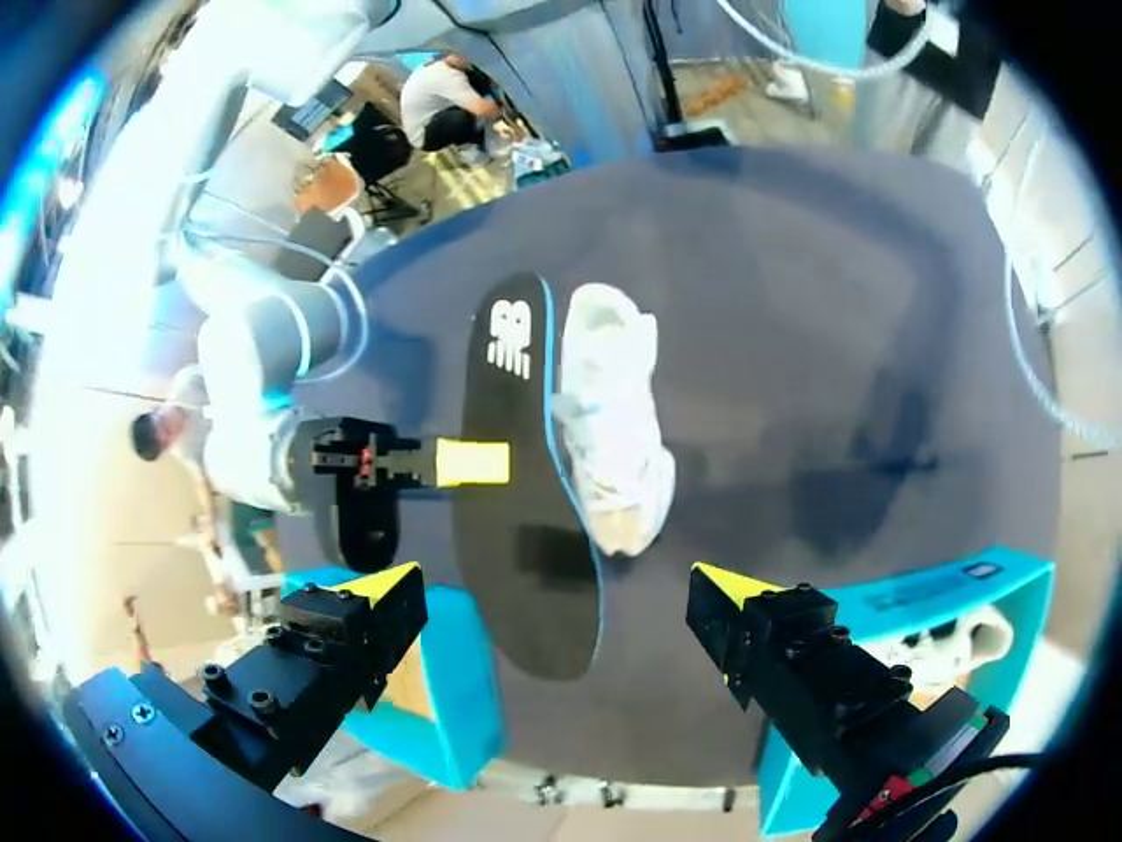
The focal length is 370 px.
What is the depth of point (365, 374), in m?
0.625
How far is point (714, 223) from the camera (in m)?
0.413
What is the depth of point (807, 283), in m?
0.361
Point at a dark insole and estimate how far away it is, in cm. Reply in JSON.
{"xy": [528, 560], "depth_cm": 20.0}
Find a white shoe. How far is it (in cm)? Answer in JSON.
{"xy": [605, 416], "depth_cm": 30.0}
